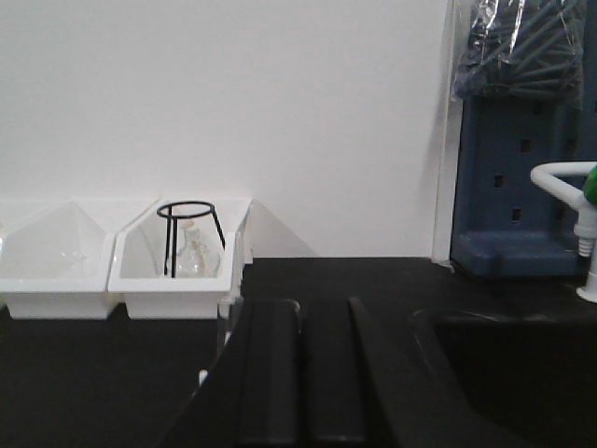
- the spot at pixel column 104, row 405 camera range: 45.9 centimeters
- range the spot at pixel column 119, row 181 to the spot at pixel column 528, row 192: 66.8 centimeters
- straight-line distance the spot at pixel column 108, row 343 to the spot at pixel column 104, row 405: 11.3 centimeters
